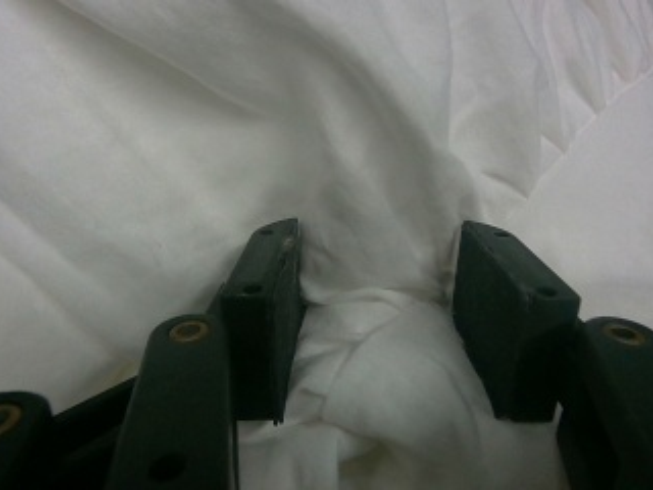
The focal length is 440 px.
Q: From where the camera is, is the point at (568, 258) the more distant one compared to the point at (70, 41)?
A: Yes
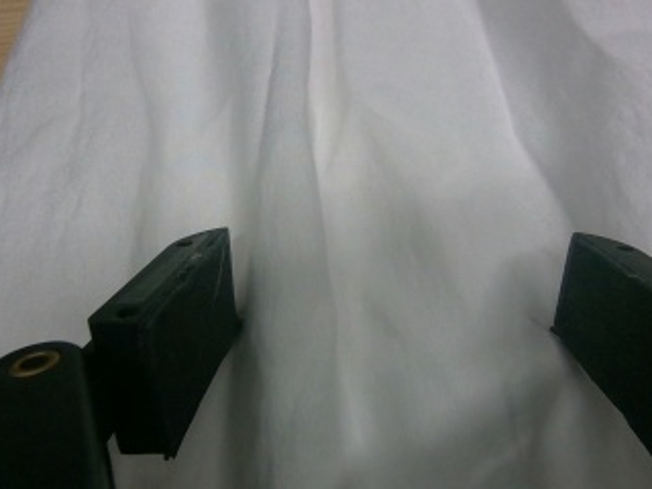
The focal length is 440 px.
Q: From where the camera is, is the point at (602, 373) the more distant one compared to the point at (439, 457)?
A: No
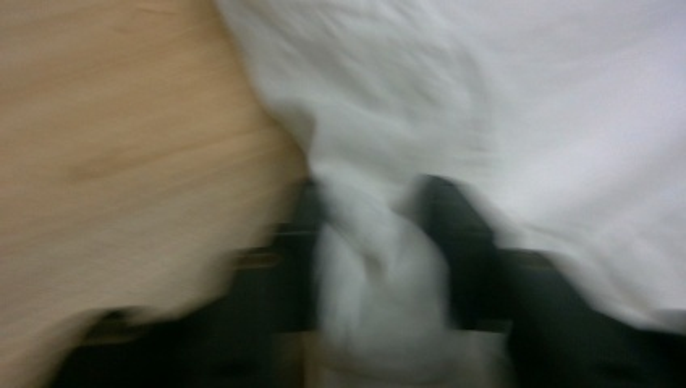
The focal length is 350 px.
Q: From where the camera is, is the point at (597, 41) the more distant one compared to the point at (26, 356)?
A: Yes
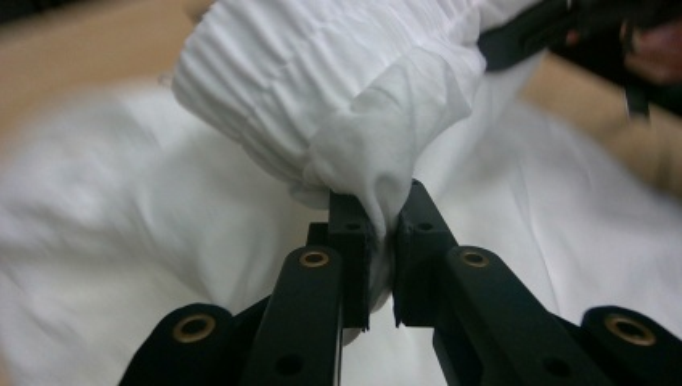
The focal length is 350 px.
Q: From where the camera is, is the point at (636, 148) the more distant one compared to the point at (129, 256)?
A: Yes
